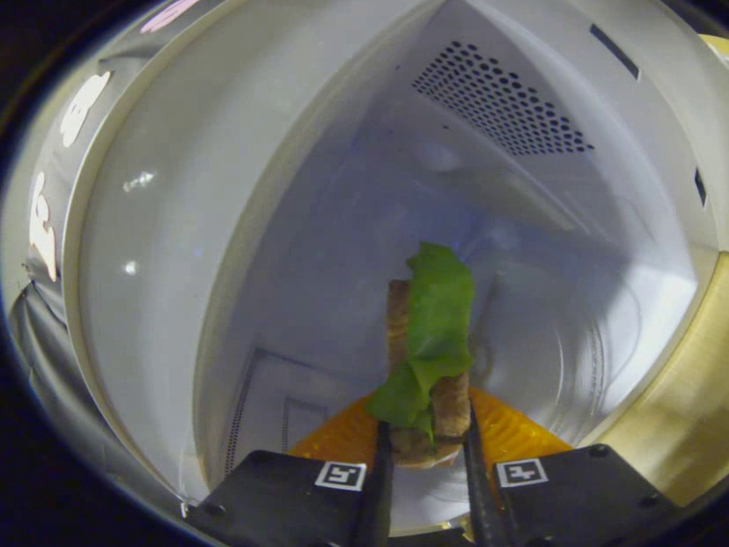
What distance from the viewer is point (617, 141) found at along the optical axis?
0.05 metres

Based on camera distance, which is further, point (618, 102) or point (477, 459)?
point (477, 459)

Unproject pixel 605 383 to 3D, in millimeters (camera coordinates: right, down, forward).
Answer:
(127, 72, 100)

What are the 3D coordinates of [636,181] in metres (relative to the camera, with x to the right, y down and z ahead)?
(0.088, -0.036, 0.055)

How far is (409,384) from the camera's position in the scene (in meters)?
0.10

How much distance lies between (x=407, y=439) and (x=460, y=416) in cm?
2.3

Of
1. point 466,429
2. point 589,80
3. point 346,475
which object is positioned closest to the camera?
point 589,80

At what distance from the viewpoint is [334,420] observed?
10.3 centimetres

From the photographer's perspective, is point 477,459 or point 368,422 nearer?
point 477,459

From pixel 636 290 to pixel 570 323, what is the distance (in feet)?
0.17

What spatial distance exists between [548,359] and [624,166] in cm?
14.5

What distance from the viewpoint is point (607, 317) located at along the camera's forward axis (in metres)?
0.12

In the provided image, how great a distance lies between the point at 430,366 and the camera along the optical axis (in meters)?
0.10

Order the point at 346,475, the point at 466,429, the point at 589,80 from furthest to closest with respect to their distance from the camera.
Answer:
the point at 466,429
the point at 346,475
the point at 589,80

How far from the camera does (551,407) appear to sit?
126 millimetres

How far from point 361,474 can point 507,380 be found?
15.0cm

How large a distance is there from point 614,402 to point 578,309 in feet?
0.25

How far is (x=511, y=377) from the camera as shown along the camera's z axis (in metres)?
0.17

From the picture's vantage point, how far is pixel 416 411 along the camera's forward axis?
88 millimetres

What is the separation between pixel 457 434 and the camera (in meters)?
0.08

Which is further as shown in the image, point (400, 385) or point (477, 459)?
point (400, 385)

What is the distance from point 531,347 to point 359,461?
149 millimetres

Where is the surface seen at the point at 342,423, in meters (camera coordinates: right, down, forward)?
(-0.012, 0.069, 0.101)
